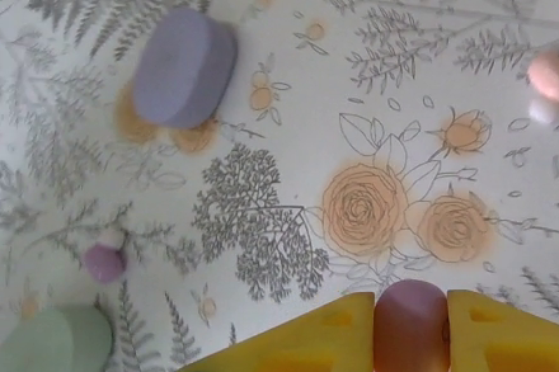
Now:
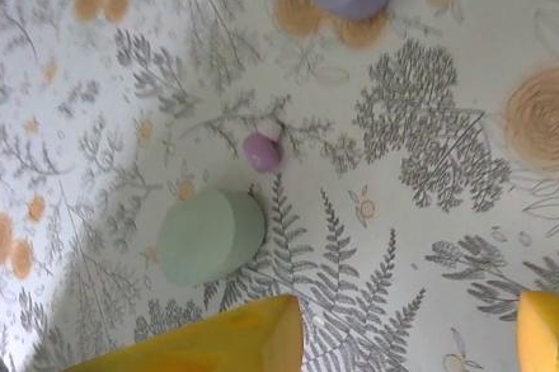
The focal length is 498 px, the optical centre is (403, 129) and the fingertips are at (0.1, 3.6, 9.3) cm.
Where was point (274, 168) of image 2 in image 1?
[119, 276]
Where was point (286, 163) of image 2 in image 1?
[131, 270]
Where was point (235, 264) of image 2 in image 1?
out of view
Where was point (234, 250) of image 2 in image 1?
[76, 368]
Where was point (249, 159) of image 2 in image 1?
[92, 270]
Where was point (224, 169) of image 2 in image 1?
[68, 282]
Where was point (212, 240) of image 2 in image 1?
[49, 362]
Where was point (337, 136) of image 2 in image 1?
[177, 239]
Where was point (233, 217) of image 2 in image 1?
[71, 334]
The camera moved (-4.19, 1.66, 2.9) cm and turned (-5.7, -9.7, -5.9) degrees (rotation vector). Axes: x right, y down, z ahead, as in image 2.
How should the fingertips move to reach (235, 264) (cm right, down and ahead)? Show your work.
Match in image 1: out of view, so can't triangulate
Estimated depth ~ 24.1 cm
Right of the camera = (x - centre x) * depth / focal length = (235 - 403) * 24.1 / 498 = -8.1 cm
Down from the camera = (y - centre y) * depth / focal length = (264 - 129) * 24.1 / 498 = 6.5 cm
Offset = (right, down, depth) - fingertips = (-8.1, 6.5, 24.1) - (0.1, 3.6, 9.3) = (-8.2, 2.9, 14.8) cm
Would the fingertips close on that exact spot? no
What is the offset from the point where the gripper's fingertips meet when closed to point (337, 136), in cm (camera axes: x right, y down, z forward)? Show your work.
Match in image 1: (177, 239)
Lens distortion: small
Without the rotation = (177, 239) rotated by (5.7, 9.7, 5.9) degrees = (268, 165)
Disparity in x = 268 - 337 = -69 px
Pixels from centre = 268 - 403 = -135 px
Depth = (focal length * move right - pixels from centre * move ahead) / disparity = (498 * (-4.19) - (-135) * 2.9) / (-69) = (-2086.62 - (-391.5)) / (-69) = -1695.12 / (-69) = 24.6 cm
Right of the camera = (x - centre x) * depth / focal length = (337 - 403) * 24.6 / 498 = -3.3 cm
Down from the camera = (y - centre y) * depth / focal length = (136 - 129) * 24.6 / 498 = 0.3 cm
Offset = (right, down, depth) - fingertips = (-3.3, 0.3, 24.6) - (0.1, 3.6, 9.3) = (-3.4, -3.3, 15.3) cm
Would the fingertips close on that exact spot? no
